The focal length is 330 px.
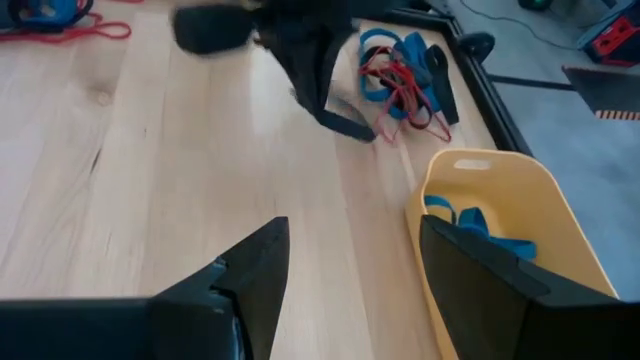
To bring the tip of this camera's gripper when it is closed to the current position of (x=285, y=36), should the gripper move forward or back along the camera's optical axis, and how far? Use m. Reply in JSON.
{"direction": "forward", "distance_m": 0.125}

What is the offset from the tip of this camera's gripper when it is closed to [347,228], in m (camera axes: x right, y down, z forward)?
(0.018, 0.032, 0.220)

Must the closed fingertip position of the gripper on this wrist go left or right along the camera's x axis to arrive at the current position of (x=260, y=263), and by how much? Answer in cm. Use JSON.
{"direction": "left", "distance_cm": 2.4}

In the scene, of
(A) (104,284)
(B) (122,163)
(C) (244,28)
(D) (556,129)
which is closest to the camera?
(C) (244,28)

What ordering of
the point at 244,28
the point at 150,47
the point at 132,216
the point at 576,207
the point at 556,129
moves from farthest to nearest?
the point at 556,129 → the point at 576,207 → the point at 150,47 → the point at 132,216 → the point at 244,28

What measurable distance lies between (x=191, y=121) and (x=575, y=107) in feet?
8.858

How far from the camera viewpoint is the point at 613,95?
8.001ft

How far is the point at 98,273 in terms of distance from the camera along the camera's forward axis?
0.253 m

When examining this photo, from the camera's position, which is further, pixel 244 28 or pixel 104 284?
pixel 104 284

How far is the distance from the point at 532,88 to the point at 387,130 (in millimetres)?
2317

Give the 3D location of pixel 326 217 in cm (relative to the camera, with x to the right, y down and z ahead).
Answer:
(0.7, 4.0, 33.0)

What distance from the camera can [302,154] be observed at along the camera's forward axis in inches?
14.23

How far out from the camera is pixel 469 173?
0.343 meters

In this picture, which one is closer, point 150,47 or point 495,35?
point 150,47

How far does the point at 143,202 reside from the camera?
290mm

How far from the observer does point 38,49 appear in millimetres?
343

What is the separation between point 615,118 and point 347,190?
2.863 m

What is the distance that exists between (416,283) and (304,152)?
17.9 cm

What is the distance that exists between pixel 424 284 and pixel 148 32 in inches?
16.81

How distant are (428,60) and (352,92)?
0.460 feet

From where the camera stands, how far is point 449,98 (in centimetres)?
45.3

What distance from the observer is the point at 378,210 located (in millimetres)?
349

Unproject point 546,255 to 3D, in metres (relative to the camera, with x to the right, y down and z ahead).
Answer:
(0.227, 0.077, 0.321)

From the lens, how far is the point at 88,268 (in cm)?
25.3

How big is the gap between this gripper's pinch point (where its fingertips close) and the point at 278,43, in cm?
17.9

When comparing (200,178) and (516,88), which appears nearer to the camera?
(200,178)

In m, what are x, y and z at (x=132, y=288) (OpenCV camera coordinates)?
(-0.147, 0.087, 0.254)
